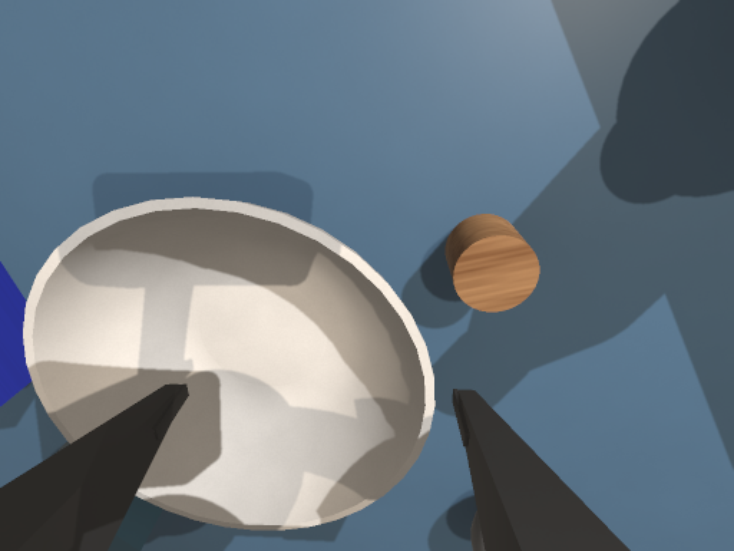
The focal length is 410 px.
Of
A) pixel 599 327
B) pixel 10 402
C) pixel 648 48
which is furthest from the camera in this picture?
pixel 10 402

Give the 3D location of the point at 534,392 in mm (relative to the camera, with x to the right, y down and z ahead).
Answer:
(73, 51, 180)

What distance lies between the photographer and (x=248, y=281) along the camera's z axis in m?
0.160

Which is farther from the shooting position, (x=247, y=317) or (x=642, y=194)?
(x=247, y=317)

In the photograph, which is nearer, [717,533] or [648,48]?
[648,48]

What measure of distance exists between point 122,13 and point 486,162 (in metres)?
0.125

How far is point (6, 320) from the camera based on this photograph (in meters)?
0.165

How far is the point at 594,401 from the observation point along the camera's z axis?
18.0 centimetres

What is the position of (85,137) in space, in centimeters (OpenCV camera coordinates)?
(-9.9, -4.9, 14.5)

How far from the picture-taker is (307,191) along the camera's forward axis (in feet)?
0.486

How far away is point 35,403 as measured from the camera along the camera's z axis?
0.200 m

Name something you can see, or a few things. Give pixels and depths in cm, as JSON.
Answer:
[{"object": "bowl", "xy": [248, 356], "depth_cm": 17.5}, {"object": "cylinder", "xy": [491, 263], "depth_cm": 13.1}]

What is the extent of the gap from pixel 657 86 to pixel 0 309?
249 millimetres

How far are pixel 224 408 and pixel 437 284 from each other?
109 mm

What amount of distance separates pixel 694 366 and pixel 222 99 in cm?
20.9

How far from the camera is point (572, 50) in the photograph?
125 mm

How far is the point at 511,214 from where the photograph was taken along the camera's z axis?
147 millimetres

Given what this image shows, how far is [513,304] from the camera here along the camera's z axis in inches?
5.37
